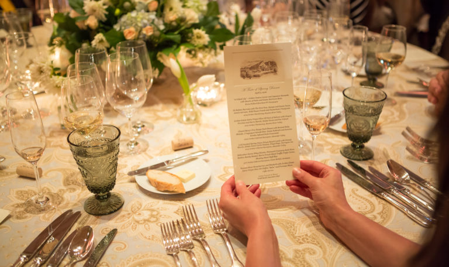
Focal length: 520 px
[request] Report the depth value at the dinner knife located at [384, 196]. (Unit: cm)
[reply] 89.0 centimeters
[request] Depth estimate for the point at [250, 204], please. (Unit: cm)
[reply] 79.7 centimeters
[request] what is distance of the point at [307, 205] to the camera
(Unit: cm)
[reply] 88.4 centimeters
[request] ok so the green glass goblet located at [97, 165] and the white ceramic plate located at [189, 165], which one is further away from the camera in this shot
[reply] the white ceramic plate
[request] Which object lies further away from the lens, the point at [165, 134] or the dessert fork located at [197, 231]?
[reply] the point at [165, 134]
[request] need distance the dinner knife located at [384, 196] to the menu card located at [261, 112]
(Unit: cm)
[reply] 26.2 centimeters
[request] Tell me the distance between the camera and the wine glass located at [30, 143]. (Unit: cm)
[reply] 87.4 centimeters
